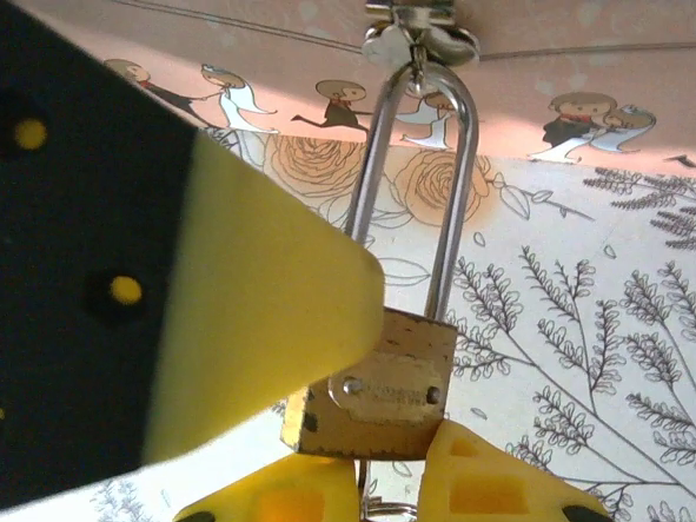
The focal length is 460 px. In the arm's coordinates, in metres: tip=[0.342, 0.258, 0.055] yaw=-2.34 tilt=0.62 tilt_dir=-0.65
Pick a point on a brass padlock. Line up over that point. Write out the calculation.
Brass padlock: at (378, 409)
Spot straight below the gripper: (386, 457)
Error right in the image ≈ 0.000 m
Error up in the image ≈ 0.011 m
Image right, in the arm's axes = (cos(yaw), sin(yaw)) = (cos(-2.34), sin(-2.34)) = (-0.696, -0.718)
Image up, in the arm's axes = (-sin(yaw), cos(yaw)) = (0.718, -0.696)
Move = error right * image right + error up * image up = 0.000 * (-0.696, -0.718) + 0.011 * (0.718, -0.696) = (0.008, -0.008) m
Goal = tip + move = (0.342, 0.258) + (0.008, -0.008) = (0.350, 0.250) m
Distance to move = sqrt(0.008^2 + (-0.008)^2) = 0.011 m
Lined up already (within 0.02 m)? 0.011 < 0.02, so yes
